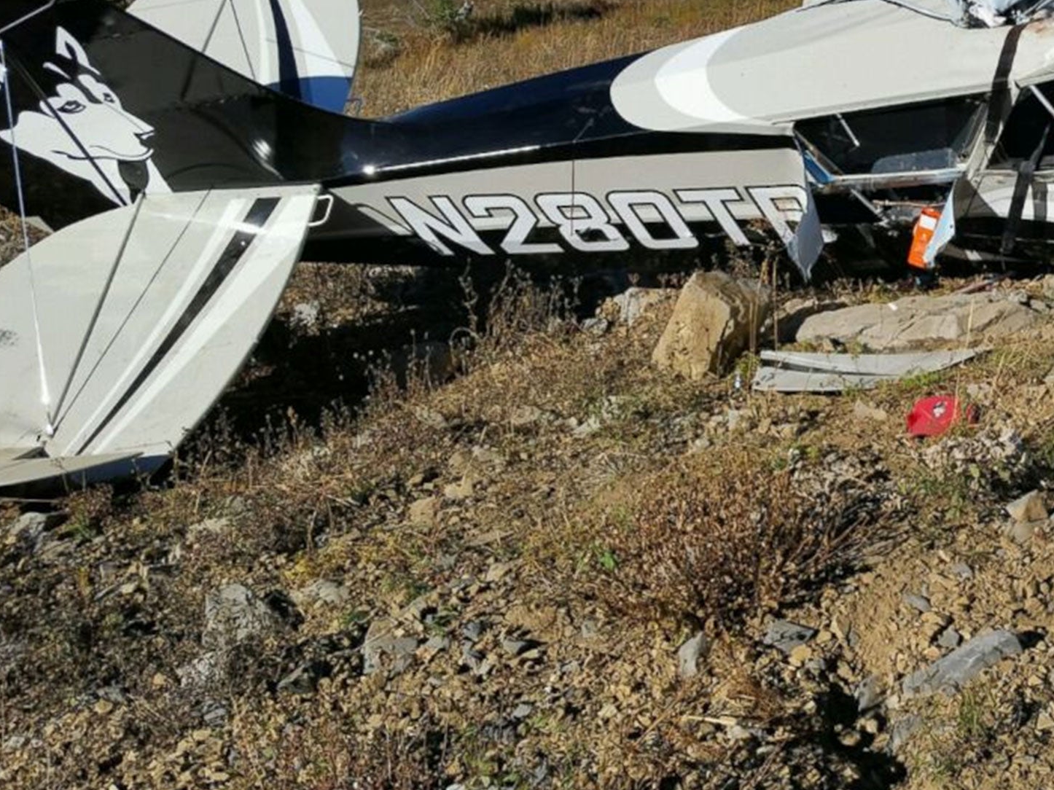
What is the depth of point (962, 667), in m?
3.898
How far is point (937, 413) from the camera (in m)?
5.516
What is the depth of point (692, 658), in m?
4.148
